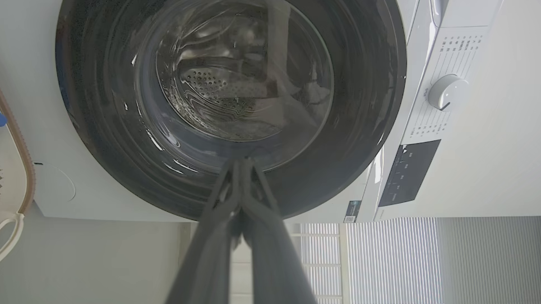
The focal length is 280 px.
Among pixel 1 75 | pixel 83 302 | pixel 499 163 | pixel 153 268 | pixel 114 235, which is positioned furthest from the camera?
pixel 153 268

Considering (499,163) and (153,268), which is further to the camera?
(153,268)

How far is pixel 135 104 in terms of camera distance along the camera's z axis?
423mm

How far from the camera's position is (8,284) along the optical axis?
1.734 ft

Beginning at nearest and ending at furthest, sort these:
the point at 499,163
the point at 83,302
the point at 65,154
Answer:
the point at 65,154
the point at 499,163
the point at 83,302

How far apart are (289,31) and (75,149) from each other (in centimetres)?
43.2

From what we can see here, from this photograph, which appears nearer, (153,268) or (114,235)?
(114,235)

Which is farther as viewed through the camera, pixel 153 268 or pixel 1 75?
pixel 153 268

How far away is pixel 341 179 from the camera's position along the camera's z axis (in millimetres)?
484

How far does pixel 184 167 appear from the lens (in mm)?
486

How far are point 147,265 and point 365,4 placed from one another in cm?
133.4

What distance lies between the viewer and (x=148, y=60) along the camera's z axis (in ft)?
1.387

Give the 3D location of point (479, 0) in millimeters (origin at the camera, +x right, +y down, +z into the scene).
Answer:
(288, -209, 381)

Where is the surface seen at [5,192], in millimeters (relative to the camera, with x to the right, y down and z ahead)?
(-428, 67, 407)

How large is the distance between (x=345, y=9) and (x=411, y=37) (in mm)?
117

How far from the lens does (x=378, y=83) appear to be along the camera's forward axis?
40.2 cm

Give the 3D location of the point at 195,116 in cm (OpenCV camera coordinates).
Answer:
(-14.1, -6.6, 50.8)

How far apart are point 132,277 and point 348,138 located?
109.7 cm

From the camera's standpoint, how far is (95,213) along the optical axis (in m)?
0.581

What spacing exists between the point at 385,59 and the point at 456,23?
0.121 m

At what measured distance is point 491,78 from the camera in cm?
47.5

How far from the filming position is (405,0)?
370 millimetres

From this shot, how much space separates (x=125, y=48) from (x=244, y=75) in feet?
0.610
